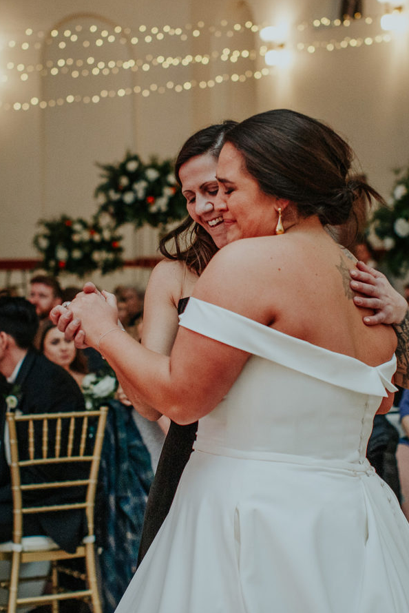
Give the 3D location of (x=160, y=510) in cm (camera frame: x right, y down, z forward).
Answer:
(-10, 46, 181)

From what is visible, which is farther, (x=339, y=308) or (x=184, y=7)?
(x=184, y=7)

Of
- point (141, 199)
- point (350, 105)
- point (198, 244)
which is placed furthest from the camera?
point (350, 105)

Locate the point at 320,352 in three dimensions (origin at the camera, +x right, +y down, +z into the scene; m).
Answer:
(0.20, 0.08, 1.41)

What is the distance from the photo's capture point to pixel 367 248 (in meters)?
5.86

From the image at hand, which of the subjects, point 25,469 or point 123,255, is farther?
point 123,255

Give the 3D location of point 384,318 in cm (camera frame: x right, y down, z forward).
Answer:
(35, 2, 155)

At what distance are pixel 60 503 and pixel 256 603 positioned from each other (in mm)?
2273

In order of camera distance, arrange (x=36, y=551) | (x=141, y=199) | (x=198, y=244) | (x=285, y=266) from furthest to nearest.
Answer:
(x=141, y=199)
(x=36, y=551)
(x=198, y=244)
(x=285, y=266)

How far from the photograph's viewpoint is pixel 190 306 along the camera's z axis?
1399 millimetres

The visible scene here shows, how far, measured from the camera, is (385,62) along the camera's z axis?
828 centimetres

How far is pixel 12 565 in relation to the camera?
11.1ft

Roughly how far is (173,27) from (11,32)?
195cm

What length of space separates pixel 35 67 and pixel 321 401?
348 inches

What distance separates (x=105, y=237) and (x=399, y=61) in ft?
11.6

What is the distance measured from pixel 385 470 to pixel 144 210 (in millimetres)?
4255

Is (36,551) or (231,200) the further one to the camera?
(36,551)

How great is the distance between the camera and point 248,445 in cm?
147

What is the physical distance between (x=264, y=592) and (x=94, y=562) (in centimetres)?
231

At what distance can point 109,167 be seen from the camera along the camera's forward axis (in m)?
7.04

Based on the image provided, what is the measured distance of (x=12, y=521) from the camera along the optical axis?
11.2 ft

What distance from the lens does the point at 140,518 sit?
3.44 meters

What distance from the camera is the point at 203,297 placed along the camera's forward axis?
140 centimetres
